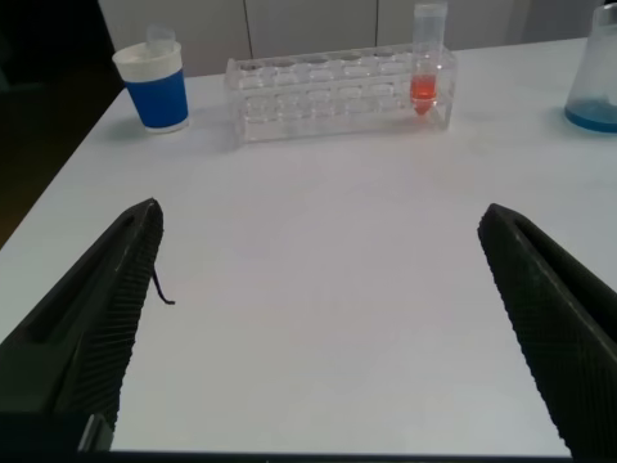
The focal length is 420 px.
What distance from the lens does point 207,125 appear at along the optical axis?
1.676ft

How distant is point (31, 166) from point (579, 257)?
7.952 ft

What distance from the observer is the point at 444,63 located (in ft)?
1.414

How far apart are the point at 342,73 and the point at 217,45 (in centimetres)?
94.9

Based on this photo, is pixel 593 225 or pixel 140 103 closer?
pixel 593 225

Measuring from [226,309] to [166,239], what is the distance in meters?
0.100

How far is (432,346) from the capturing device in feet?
0.855

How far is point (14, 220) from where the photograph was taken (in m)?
1.711

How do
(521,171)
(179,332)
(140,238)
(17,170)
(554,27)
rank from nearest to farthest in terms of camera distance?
(140,238), (179,332), (521,171), (554,27), (17,170)

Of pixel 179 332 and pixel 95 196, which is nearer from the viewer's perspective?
pixel 179 332

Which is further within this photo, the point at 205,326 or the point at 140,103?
the point at 140,103

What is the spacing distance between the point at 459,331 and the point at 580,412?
0.194 meters

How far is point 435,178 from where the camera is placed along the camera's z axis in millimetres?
394

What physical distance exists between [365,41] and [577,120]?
99.3cm

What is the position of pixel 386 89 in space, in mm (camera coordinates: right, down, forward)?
(82, -150, 445)

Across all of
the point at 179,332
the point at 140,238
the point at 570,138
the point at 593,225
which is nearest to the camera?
the point at 140,238

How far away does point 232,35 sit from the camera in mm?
1238

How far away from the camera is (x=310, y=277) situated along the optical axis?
12.18 inches

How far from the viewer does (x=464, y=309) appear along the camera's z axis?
281 mm

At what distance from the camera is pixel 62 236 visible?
36.2 centimetres

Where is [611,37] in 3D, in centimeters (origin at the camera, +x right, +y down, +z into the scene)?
(27.2, -17.4, 38.9)

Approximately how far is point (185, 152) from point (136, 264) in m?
0.391

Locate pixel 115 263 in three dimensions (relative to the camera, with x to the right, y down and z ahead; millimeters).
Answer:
(-42, 7, 88)
